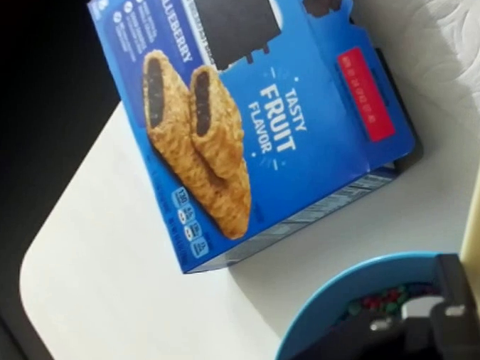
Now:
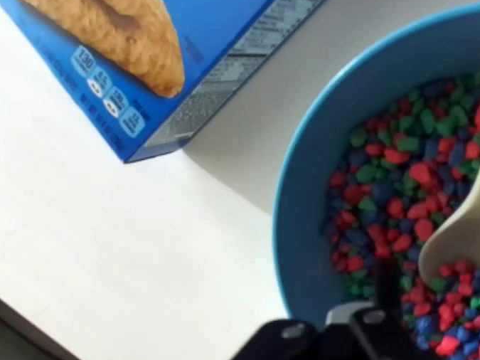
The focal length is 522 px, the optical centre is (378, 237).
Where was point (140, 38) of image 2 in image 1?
[225, 194]
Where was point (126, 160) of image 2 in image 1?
[185, 271]
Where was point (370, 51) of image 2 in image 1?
[373, 260]
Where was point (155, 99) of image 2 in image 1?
[221, 237]
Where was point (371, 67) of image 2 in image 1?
[372, 268]
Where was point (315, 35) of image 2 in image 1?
[348, 218]
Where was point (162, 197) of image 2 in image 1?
[201, 298]
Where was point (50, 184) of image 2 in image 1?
[119, 263]
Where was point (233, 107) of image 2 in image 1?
[275, 249]
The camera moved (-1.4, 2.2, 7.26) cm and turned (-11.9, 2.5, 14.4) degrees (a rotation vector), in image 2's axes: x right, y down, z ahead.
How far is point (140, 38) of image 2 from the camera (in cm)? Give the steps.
Same point in image 1: (225, 194)
Lens distortion: small
With the camera's turn undone = (225, 194) rotated by (11.9, -2.5, -14.4) degrees = (175, 126)
Parallax in y = 126 - 38 = 88 px
Pixels from centre = 126 - 237 = -111 px
Depth = (focal length · move down - pixels from centre · move ahead) / parallax = (522 · 2.2 - (-111) · 7.26) / 88 = (1148.4 - (-805.86)) / 88 = 1954.26 / 88 = 22.2 cm
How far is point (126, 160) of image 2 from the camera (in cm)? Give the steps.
Same point in image 1: (185, 271)
Lens distortion: small
With the camera's turn undone = (185, 271) rotated by (11.9, -2.5, -14.4) degrees = (160, 214)
Parallax in y = 214 - 160 = 54 px
Pixels from centre = 214 - 237 = -23 px
Depth = (focal length · move down - pixels from centre · move ahead) / parallax = (522 · 2.2 - (-23) · 7.26) / 54 = (1148.4 - (-166.98)) / 54 = 1315.38 / 54 = 24.4 cm
